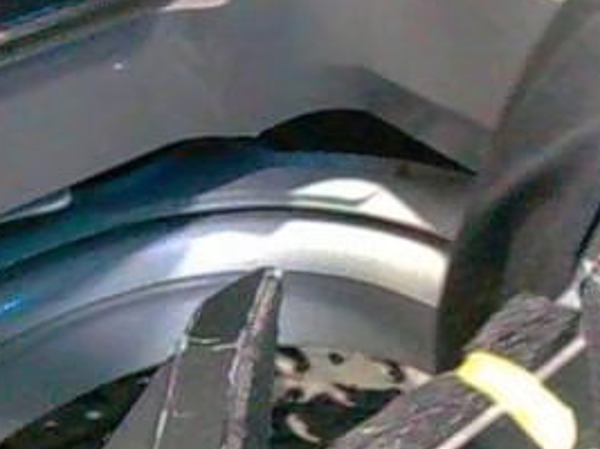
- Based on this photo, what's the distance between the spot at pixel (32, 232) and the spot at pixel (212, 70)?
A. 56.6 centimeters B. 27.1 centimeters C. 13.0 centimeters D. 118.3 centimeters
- C
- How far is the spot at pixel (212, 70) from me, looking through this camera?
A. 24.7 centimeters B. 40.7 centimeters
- B
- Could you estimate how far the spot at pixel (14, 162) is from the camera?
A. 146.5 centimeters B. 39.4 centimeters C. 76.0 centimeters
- B
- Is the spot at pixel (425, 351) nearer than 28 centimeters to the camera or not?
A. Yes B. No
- B
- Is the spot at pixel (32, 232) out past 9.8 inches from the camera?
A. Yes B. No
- A
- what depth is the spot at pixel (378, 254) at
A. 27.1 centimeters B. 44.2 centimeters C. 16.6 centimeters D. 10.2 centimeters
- B
